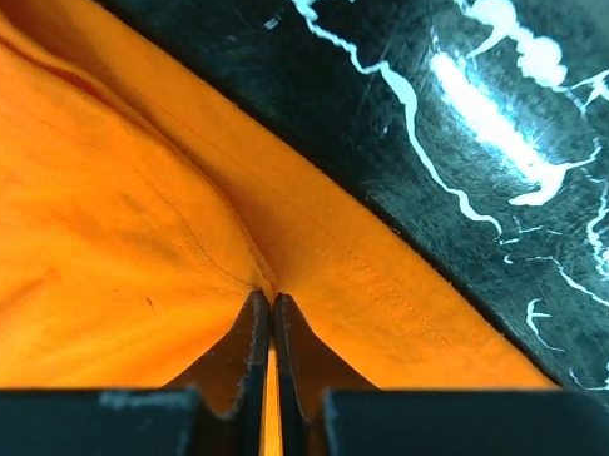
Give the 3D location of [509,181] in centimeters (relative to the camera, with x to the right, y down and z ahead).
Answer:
(5.5, -1.3, 13.6)

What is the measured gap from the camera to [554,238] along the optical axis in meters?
0.145

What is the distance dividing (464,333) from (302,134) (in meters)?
0.086

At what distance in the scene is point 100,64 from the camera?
4.81 inches

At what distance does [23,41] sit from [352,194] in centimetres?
9.3

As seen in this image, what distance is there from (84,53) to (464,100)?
96 millimetres

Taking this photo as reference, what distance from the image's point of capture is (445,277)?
15.7cm

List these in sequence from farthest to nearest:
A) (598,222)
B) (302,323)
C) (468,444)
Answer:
(598,222), (302,323), (468,444)

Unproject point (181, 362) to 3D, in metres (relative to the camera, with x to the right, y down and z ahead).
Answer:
(-0.042, 0.046, 0.163)

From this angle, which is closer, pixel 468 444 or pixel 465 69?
pixel 468 444

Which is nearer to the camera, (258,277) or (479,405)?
(479,405)

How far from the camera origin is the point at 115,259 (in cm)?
14.3

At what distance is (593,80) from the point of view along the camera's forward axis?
0.392 feet

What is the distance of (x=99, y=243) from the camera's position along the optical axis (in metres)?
0.142

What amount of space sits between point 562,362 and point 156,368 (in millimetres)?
141

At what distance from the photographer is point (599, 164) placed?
0.131m

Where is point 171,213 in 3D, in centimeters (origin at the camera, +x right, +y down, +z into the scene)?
(-3.8, -0.4, 13.7)

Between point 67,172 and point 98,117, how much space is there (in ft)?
0.066

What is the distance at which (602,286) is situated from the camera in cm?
15.3

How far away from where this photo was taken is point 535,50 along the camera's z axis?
0.382 feet

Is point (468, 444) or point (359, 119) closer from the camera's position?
point (468, 444)

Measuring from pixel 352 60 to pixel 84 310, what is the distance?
0.369ft

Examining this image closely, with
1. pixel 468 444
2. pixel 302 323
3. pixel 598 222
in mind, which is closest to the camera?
pixel 468 444
